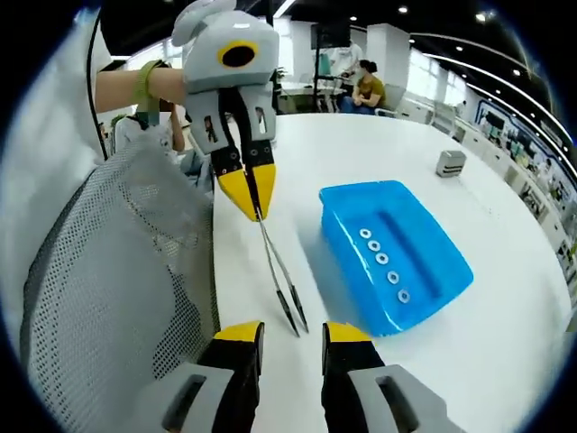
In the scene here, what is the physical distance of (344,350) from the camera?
72 millimetres

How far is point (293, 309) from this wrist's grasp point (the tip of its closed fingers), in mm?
45

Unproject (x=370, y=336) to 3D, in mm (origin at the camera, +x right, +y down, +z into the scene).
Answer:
(73, 99, 147)

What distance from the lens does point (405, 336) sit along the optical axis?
0.141m

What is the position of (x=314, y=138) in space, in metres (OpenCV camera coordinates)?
(0.060, -0.236, 0.451)

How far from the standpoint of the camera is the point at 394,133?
533mm

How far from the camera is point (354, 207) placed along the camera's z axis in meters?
0.234

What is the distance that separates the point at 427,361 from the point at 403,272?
0.107 metres

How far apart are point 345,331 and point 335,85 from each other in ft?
7.781

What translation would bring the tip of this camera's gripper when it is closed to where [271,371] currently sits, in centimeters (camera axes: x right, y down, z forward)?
(-2.0, 5.9, 0.3)

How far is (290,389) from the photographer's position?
117mm

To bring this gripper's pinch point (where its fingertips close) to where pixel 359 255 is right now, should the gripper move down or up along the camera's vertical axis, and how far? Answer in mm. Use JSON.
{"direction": "up", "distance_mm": 40}

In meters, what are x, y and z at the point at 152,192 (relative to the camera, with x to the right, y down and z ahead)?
(-0.157, -0.042, 0.171)

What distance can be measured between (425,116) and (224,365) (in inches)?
129.21

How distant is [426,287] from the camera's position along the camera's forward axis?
0.169 metres

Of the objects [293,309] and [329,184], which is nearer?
[293,309]

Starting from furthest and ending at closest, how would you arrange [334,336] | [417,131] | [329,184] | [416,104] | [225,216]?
1. [416,104]
2. [417,131]
3. [329,184]
4. [225,216]
5. [334,336]

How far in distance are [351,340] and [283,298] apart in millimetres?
97

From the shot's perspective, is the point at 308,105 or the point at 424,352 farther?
the point at 308,105

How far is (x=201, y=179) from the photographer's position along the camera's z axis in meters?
0.715

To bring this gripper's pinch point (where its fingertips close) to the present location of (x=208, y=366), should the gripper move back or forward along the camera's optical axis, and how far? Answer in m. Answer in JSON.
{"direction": "back", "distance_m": 0.067}

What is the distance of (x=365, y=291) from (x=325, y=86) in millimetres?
2357

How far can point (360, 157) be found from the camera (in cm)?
38.0

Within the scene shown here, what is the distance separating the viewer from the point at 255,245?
0.221 m

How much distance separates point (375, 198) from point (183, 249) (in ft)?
0.808

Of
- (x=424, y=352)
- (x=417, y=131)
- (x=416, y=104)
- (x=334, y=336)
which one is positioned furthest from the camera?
(x=416, y=104)

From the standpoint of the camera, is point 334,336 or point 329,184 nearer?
point 334,336
